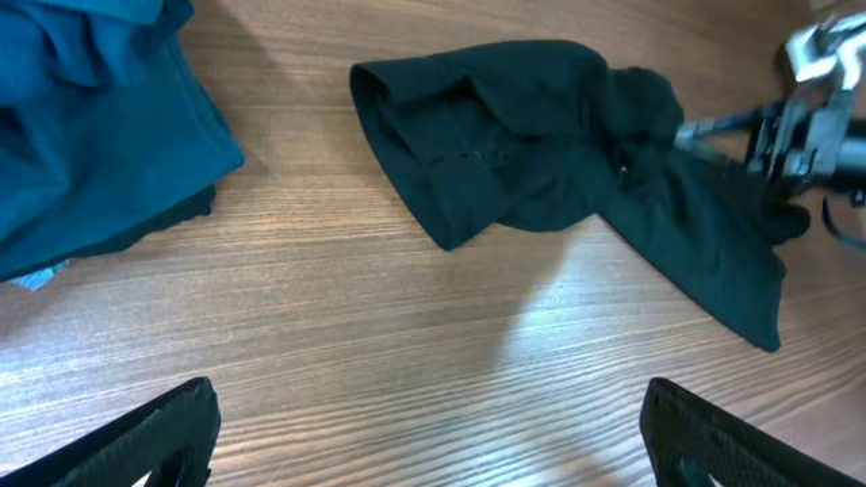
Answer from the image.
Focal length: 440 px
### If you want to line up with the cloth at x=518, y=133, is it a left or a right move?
right

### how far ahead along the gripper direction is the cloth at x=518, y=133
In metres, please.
0.353

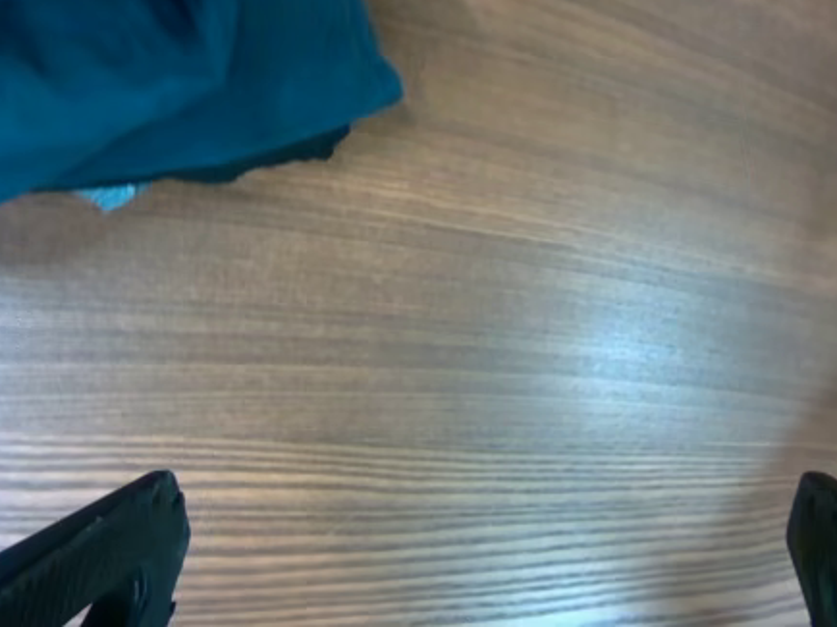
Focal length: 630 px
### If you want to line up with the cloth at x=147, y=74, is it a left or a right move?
left

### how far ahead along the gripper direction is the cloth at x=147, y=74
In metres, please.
0.136

